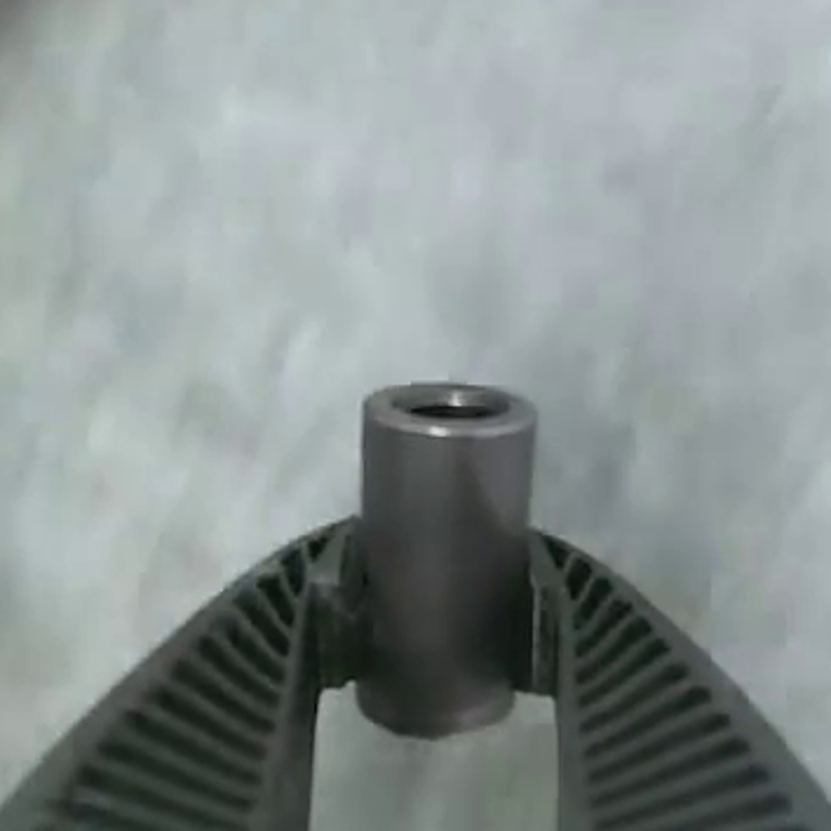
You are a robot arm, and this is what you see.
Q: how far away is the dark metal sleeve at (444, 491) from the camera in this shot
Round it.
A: roughly 11cm
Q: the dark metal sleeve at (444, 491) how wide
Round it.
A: roughly 2cm
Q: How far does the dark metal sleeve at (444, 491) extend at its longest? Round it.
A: roughly 4cm
